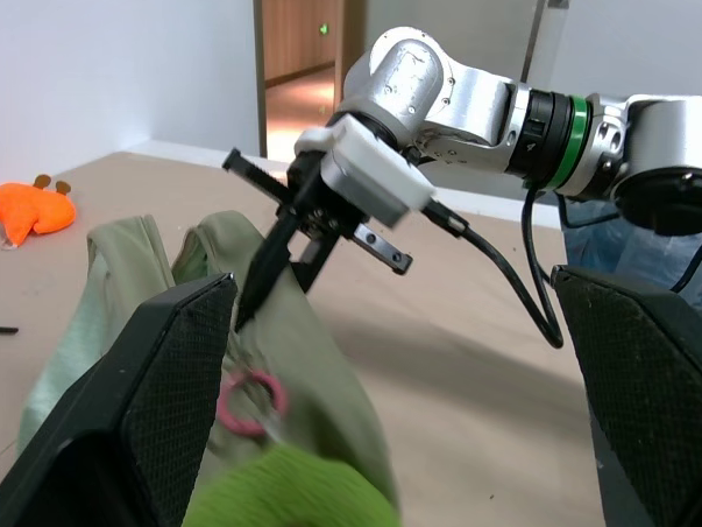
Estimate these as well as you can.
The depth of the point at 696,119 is 261 millimeters.
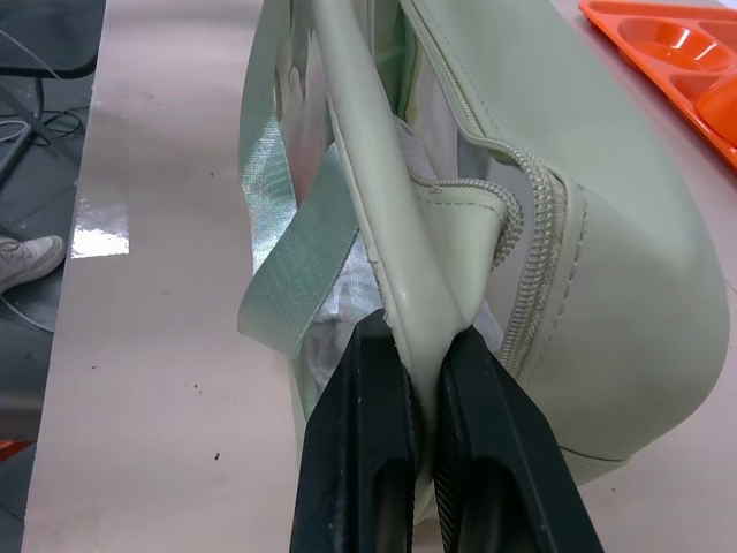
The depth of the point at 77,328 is 209 millimeters.
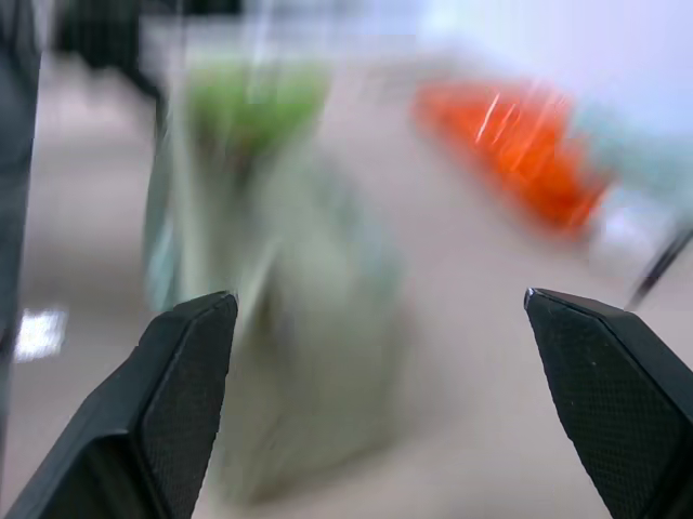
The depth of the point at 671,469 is 60 millimeters.
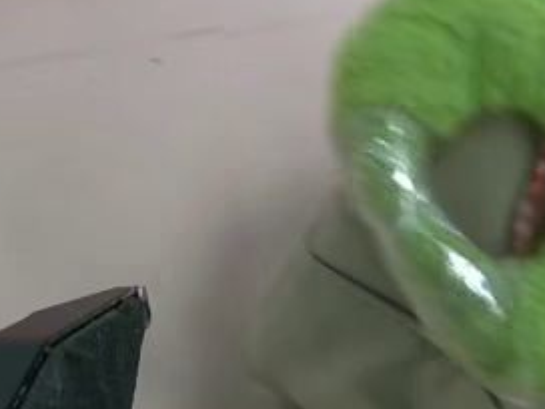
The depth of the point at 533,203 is 144 millimeters.
